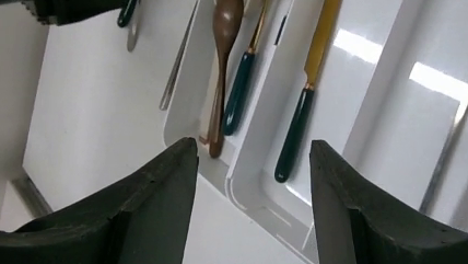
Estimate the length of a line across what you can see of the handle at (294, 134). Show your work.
Physical size ≈ 8.4 cm
Edge pixels: (279, 182), (311, 86)
Apparent size = √((311 - 279)² + (182 - 86)²) = 101 px
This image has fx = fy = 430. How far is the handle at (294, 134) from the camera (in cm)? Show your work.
Depth = focal length × physical size / apparent size = 430 × 8.4 / 101 = 35.8 cm
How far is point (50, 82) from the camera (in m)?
0.675
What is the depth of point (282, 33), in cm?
32.7
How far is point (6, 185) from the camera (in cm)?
76.8
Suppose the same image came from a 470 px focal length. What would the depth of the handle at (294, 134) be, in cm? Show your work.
Depth = focal length × physical size / apparent size = 470 × 8.4 / 101 = 39.1 cm
